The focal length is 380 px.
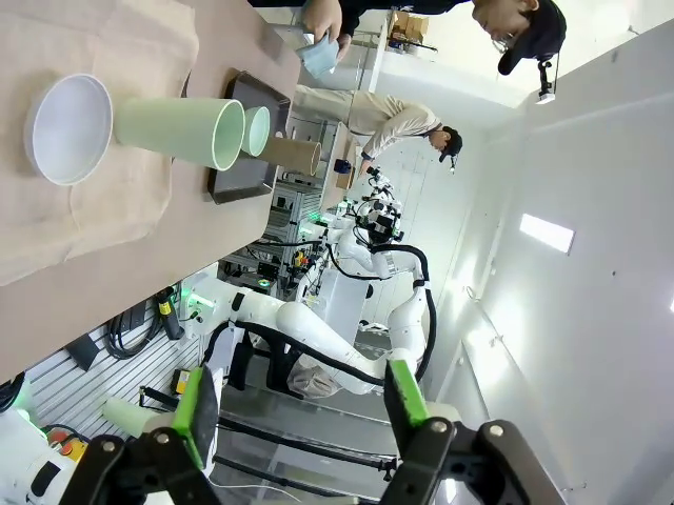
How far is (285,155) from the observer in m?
0.932

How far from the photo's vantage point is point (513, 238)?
11.685 ft

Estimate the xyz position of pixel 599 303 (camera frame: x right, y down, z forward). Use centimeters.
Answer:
(162.3, 25.9, 188.5)

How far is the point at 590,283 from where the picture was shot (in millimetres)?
2046

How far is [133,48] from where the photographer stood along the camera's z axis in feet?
1.313

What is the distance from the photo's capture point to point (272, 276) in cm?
276.2

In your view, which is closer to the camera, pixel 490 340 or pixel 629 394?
pixel 629 394

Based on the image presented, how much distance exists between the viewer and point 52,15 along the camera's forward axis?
25.4 centimetres

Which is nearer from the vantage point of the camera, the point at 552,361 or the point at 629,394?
the point at 629,394

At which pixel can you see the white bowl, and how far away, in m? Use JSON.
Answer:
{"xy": [68, 127], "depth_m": 0.334}

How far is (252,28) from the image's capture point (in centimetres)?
72.8

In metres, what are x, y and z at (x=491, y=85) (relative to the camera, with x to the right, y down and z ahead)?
(1.839, -1.980, 3.761)

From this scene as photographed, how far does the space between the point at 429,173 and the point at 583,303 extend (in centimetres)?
349.9

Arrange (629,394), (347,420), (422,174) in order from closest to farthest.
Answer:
1. (629,394)
2. (347,420)
3. (422,174)

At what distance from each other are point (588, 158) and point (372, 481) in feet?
11.596

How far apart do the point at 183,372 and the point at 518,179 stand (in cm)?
380.7

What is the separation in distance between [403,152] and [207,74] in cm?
494.2

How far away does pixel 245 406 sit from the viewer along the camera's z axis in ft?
12.401
